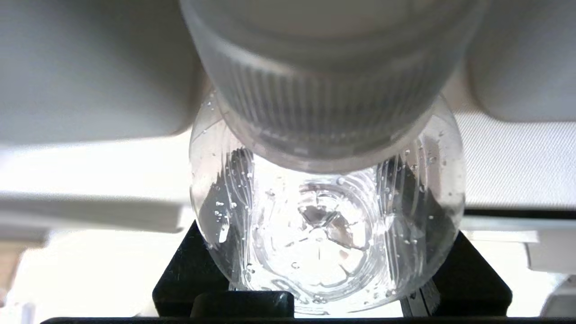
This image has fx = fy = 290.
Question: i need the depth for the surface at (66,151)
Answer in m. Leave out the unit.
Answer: 0.260

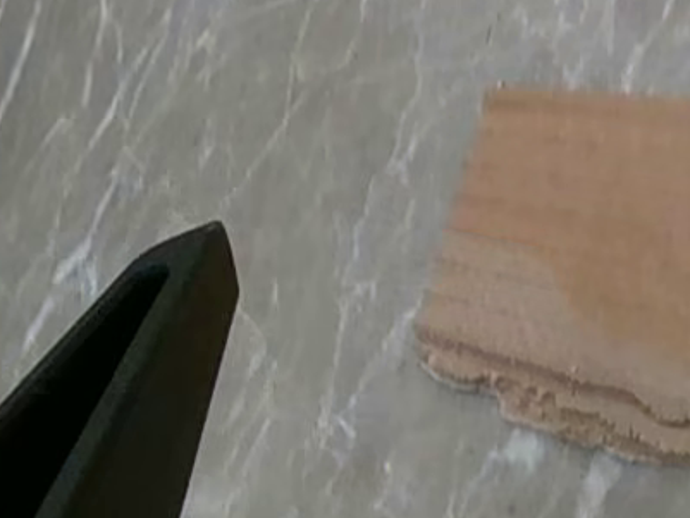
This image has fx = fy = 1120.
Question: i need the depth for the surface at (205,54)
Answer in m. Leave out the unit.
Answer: 0.297

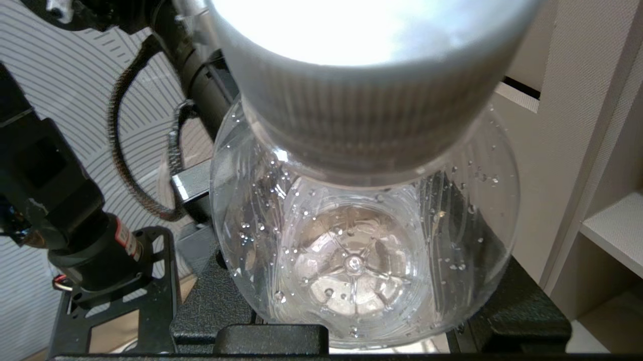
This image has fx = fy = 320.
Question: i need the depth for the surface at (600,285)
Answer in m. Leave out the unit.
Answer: 0.463

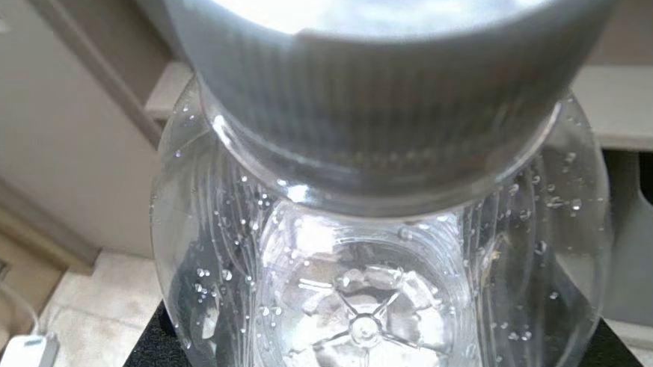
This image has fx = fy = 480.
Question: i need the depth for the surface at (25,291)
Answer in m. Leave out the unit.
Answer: 0.882

